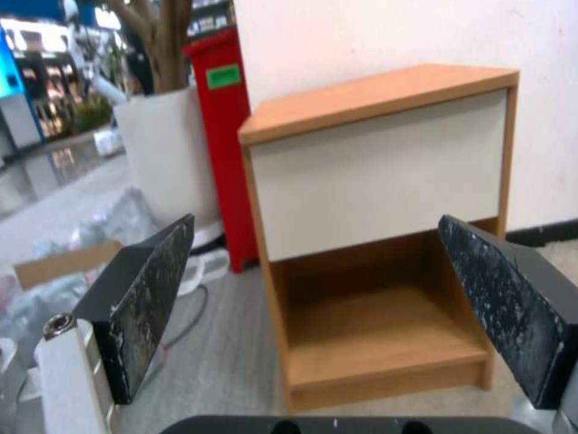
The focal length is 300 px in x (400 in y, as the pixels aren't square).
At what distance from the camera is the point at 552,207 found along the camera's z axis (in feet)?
2.752

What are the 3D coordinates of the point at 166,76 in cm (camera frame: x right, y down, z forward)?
(-44.2, -37.9, 106.2)

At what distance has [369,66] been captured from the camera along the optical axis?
0.721 meters

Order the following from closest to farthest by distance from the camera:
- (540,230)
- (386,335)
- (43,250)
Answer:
(386,335), (540,230), (43,250)

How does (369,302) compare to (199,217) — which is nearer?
(369,302)

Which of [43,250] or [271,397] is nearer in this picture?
[271,397]

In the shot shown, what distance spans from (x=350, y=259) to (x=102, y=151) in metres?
4.025

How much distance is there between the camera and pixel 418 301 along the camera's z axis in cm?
66.9

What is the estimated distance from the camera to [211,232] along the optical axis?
115.5 centimetres

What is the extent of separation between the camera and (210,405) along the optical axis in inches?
25.53

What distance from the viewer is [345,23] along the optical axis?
0.695m

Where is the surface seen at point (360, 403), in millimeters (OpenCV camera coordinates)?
(141, 278, 583)

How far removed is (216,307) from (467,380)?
672 mm

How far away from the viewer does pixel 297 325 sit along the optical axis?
0.678 m

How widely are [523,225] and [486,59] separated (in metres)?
0.390

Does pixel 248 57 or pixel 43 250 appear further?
pixel 43 250

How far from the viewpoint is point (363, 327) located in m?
0.640

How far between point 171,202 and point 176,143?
0.543 feet

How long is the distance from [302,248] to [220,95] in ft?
1.843

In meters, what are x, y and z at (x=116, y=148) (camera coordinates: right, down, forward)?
(-2.226, -0.659, 3.798)

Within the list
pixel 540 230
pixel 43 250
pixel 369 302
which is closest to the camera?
pixel 369 302

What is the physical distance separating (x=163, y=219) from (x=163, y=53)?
1.468 ft

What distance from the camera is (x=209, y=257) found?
114.7cm
